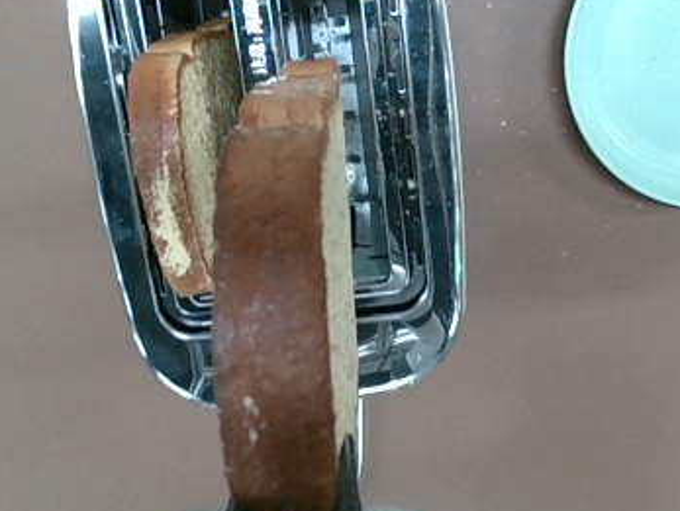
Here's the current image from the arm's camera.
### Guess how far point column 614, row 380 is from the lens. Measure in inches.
Approximately 21.5 inches.

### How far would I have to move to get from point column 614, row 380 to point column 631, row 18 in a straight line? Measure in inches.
About 9.9 inches.

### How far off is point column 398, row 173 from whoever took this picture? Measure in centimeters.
Point column 398, row 173 sits about 31.7 centimeters away.

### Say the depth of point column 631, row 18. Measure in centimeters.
It's roughly 46.0 centimeters from the lens.

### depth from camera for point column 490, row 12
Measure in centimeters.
Somewhere near 46.5 centimeters.

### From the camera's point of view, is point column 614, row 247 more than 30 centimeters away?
yep

